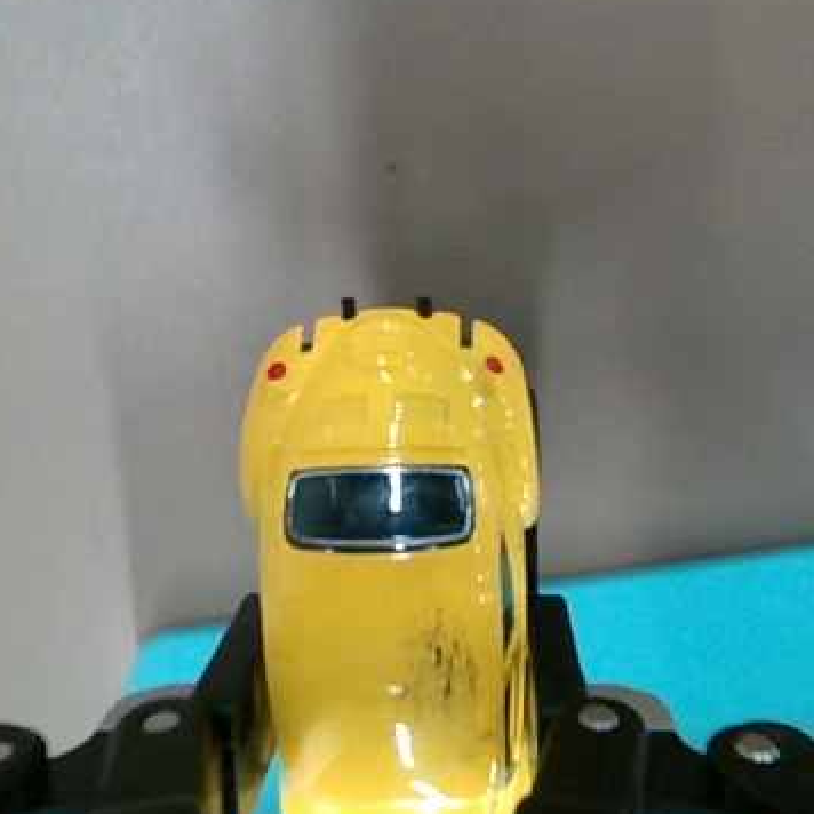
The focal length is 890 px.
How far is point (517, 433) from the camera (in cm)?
13.7
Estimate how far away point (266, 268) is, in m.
0.271
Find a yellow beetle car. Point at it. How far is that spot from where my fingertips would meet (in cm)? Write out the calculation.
Where the fingertips would meet: pixel (401, 642), depth ≈ 16.4 cm
Yellow beetle car: pixel (387, 428), depth ≈ 12.5 cm
Forward = object depth - fingertip depth = 12.5 - 16.4 = -3.9 cm
Right of the fingertips ≈ 0.0 cm
Down from the fingertips ≈ -4.5 cm
Total distance = √(forward² + right² + down²) = √((-3.9)² + 0.0² + (-4.5)²) = 6.0 cm
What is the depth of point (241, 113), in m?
0.253
